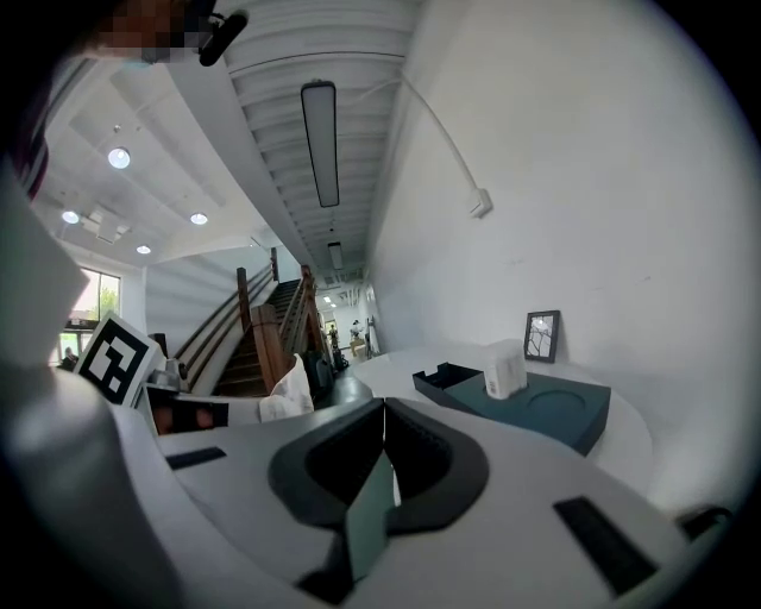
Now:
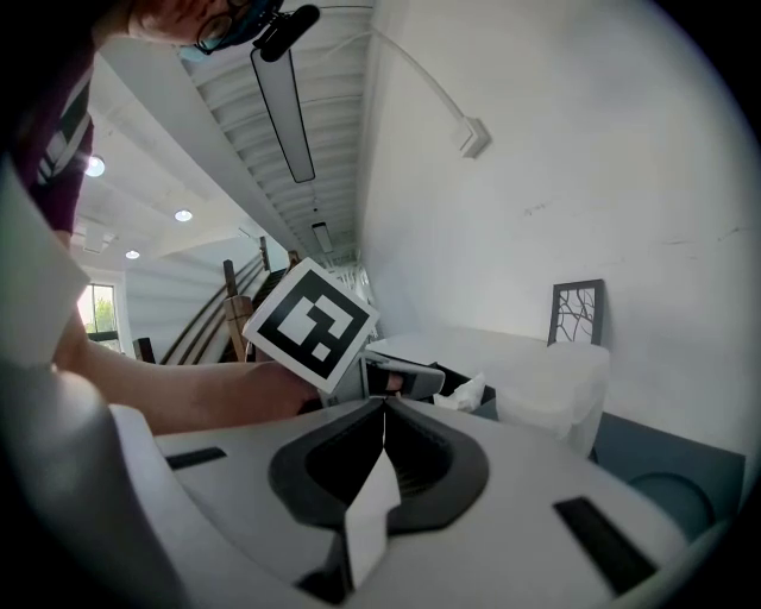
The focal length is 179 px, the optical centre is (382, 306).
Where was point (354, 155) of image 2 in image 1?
[373, 185]
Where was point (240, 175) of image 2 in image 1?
[270, 193]
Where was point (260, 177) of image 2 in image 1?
[287, 197]
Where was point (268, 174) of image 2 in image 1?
[295, 194]
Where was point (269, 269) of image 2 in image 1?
[277, 279]
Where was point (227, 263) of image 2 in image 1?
[241, 270]
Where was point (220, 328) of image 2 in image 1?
[230, 333]
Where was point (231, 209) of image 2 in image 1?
[249, 219]
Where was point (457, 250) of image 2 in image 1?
[460, 283]
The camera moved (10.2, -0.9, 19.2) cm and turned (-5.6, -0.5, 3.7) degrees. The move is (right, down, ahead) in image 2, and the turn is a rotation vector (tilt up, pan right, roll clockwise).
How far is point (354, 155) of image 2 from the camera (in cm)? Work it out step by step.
Same point in image 1: (373, 185)
Lens distortion: too large to triangulate
Estimated depth ≈ 156.8 cm
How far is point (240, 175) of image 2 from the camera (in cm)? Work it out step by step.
Same point in image 1: (270, 193)
Lens distortion: too large to triangulate
Estimated depth ≈ 113.0 cm
